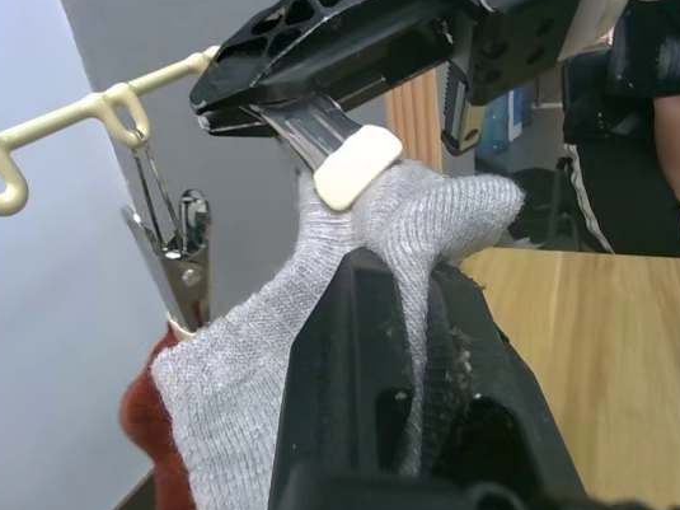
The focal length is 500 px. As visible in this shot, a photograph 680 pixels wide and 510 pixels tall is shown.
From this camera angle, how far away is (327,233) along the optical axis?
113 mm

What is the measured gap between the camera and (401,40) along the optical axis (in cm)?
11.5

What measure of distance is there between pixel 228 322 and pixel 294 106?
0.168 ft

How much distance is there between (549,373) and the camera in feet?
1.244

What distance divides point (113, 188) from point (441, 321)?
974 millimetres

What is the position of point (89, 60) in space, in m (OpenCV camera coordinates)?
(-0.422, -0.328, 0.831)

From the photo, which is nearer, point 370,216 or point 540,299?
point 370,216

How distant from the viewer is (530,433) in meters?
0.061

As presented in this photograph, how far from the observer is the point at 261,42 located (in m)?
0.115

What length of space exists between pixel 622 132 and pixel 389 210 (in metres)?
0.978

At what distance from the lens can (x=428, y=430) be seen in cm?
7.0

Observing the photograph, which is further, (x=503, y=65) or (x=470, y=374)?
(x=503, y=65)

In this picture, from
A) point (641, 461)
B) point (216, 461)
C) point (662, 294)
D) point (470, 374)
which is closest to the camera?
point (470, 374)

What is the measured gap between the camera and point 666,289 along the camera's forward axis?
40.8cm

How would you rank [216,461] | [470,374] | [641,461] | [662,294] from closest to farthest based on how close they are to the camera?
1. [470,374]
2. [216,461]
3. [641,461]
4. [662,294]

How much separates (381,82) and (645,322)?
36.2 cm

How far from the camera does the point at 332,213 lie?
113mm

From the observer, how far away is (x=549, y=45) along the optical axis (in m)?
0.122

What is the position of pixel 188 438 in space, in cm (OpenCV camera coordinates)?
(-2.8, 3.3, 9.2)

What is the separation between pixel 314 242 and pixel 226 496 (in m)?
0.054

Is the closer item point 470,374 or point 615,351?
point 470,374

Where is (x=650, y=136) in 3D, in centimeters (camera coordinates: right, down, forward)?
(57.4, -21.9, 89.4)

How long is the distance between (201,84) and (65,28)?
2.862ft
